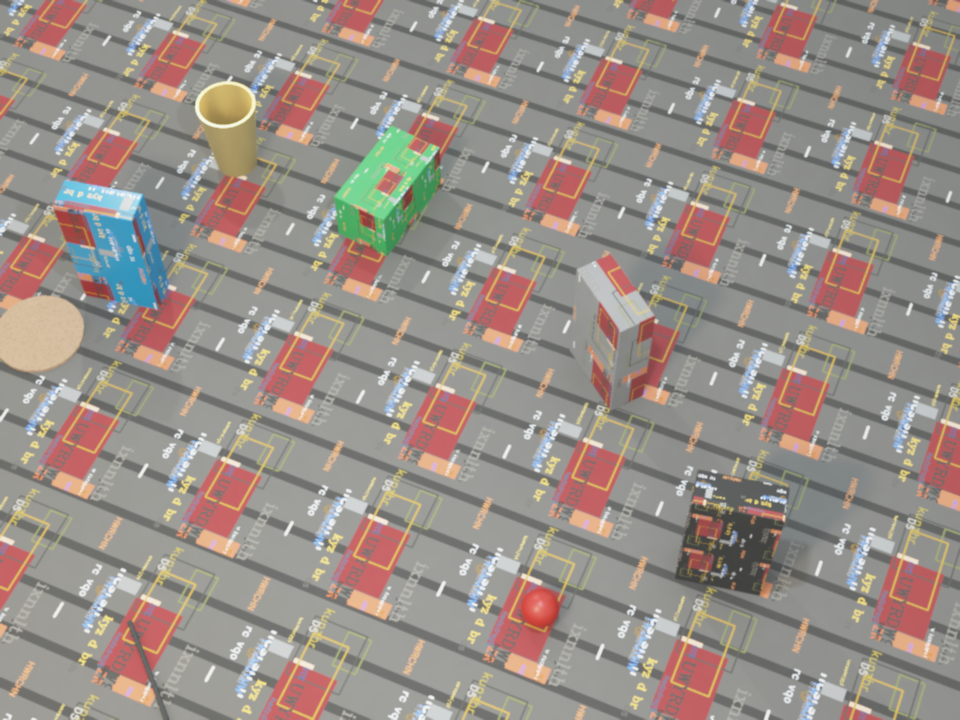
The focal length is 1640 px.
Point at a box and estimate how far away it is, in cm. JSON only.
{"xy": [731, 532], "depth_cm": 160.9}
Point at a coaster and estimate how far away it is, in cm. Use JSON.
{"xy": [40, 333], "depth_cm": 188.7}
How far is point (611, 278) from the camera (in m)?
1.730
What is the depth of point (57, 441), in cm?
181.6
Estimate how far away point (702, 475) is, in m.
1.593
